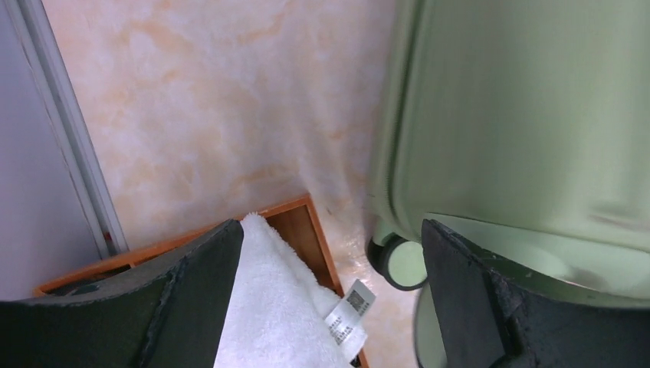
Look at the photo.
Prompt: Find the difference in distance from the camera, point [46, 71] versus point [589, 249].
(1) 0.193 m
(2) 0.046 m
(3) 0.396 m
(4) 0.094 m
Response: (1)

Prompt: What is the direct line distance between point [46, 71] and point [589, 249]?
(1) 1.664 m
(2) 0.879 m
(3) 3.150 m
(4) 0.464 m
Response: (4)

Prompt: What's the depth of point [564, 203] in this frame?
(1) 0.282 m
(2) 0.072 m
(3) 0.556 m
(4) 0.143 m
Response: (4)

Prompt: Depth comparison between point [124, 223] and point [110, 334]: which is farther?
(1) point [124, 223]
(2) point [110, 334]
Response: (1)

